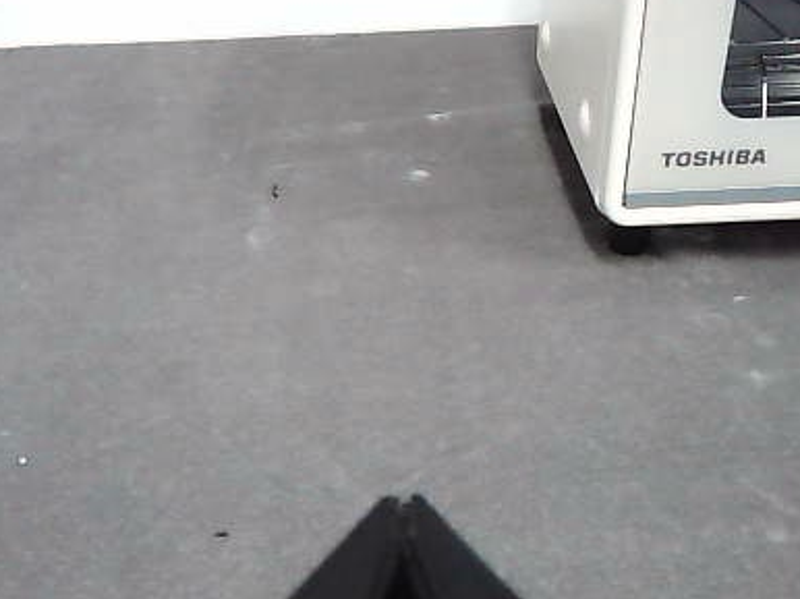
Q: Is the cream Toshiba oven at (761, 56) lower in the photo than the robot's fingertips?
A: No.
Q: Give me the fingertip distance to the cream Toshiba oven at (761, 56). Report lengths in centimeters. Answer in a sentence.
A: The distance from the fingertips to the cream Toshiba oven at (761, 56) is 30.4 centimeters.
